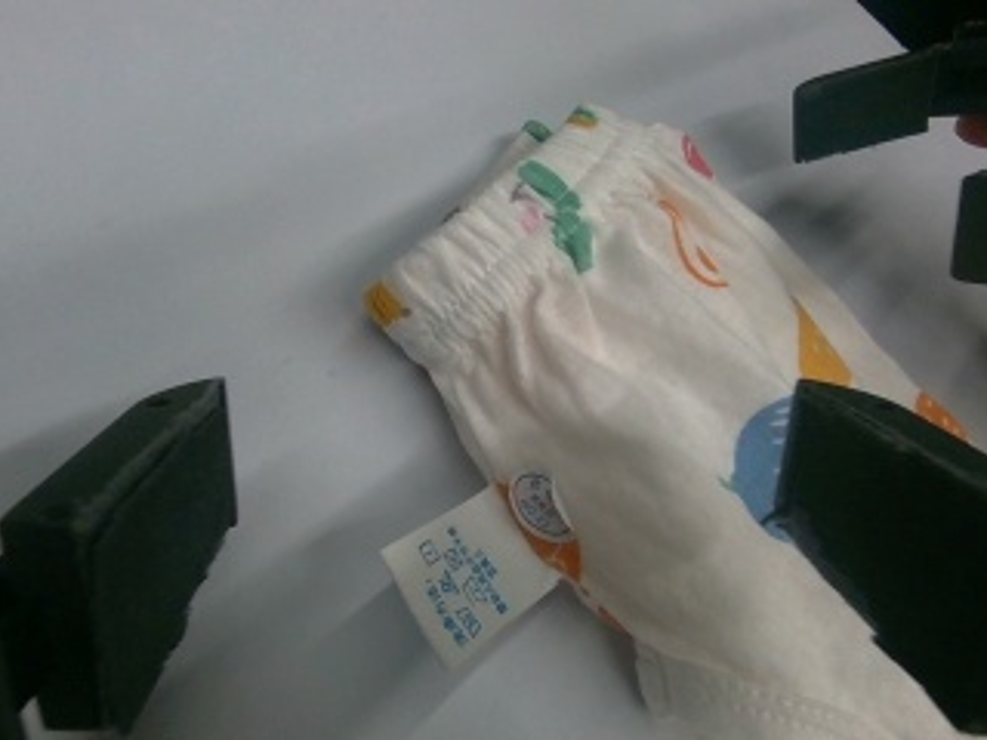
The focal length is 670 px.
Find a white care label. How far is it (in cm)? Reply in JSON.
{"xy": [473, 578], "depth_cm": 11.5}
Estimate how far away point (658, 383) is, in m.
0.125
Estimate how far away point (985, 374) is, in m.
0.232
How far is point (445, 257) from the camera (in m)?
0.127
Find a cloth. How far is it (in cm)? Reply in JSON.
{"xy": [602, 306], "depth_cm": 13.1}
